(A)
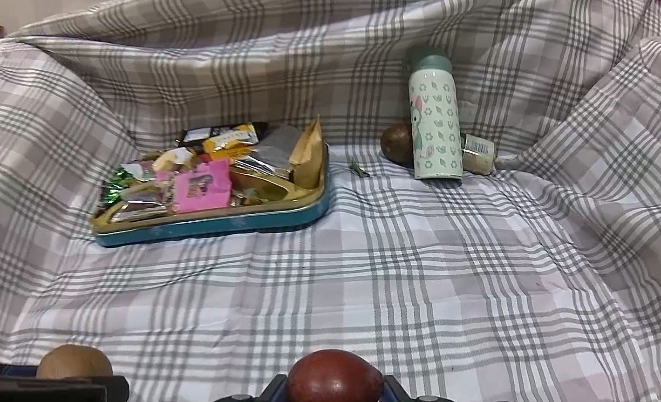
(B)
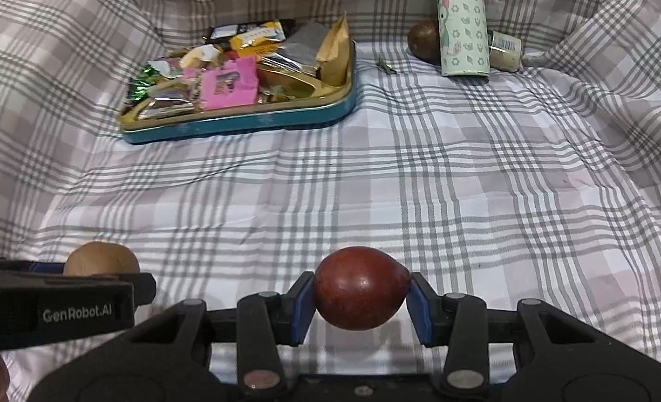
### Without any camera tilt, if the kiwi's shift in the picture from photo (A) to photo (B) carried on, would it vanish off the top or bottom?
Top.

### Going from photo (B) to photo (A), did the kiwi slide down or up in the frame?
Down.

